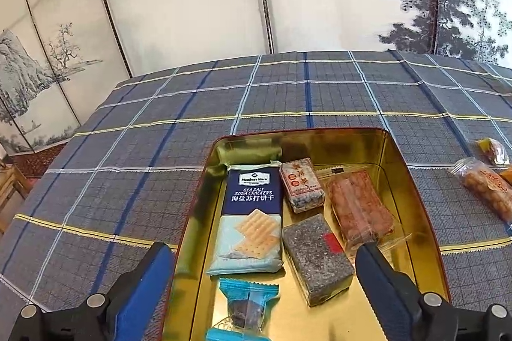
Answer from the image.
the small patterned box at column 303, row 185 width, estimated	3 cm.
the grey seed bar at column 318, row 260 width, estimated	4 cm.
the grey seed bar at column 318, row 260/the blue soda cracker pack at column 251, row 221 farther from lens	The blue soda cracker pack.
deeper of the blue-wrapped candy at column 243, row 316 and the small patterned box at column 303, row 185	The small patterned box.
